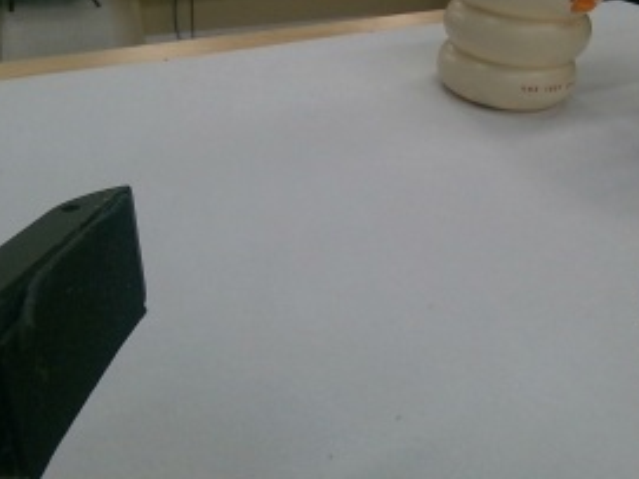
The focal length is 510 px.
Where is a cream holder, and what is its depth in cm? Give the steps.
Pixel: (517, 27)
Edge pixels: (447, 15), (589, 39)
Size in pixels = sqrt((589 - 447)^2 + (39 - 15)^2) = 144 px
True size ≈ 9.6 cm
Depth = focal length * true size / size in pixels = 510 * 9.6 / 144 = 34.0 cm
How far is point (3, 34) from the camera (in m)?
2.444
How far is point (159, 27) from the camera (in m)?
1.504
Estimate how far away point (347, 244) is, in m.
0.238
